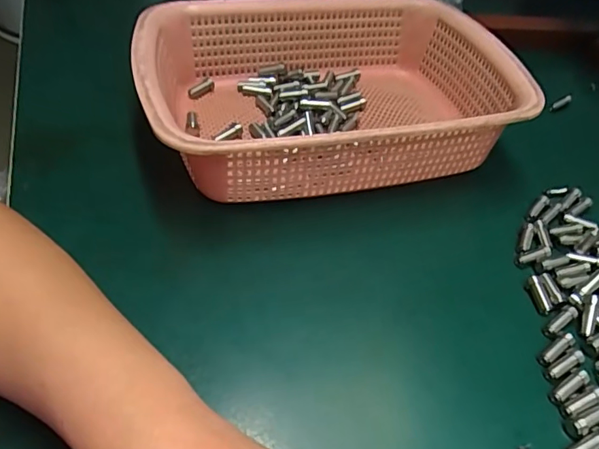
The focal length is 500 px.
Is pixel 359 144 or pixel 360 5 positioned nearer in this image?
pixel 359 144

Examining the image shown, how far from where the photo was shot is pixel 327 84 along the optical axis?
49.3cm

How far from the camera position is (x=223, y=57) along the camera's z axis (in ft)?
1.570

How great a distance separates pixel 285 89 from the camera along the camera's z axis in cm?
47.3

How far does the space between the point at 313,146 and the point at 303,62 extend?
20.7 cm

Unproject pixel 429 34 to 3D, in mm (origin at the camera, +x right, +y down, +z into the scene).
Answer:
(130, -189, 500)

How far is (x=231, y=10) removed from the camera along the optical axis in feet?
1.478

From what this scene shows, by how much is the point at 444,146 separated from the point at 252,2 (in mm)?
226

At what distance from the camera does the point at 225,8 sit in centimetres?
45.4

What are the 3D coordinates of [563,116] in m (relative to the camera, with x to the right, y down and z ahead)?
(0.274, -0.112, 0.508)

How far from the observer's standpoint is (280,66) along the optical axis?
1.622 feet

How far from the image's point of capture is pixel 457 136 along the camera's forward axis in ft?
1.186

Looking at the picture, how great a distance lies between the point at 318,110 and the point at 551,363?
0.291 meters

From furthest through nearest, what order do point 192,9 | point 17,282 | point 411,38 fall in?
point 411,38 > point 192,9 > point 17,282

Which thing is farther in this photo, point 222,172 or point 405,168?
point 405,168

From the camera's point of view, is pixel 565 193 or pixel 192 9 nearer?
pixel 565 193

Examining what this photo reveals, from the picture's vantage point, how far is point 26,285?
0.765 feet

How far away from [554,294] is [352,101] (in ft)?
0.830

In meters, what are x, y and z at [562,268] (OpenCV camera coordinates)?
(0.190, 0.031, 0.347)

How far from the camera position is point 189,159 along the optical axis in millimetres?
345

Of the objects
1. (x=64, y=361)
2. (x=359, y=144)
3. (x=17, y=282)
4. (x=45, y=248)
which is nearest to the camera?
(x=64, y=361)

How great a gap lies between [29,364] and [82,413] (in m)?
0.036

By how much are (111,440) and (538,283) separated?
0.281m
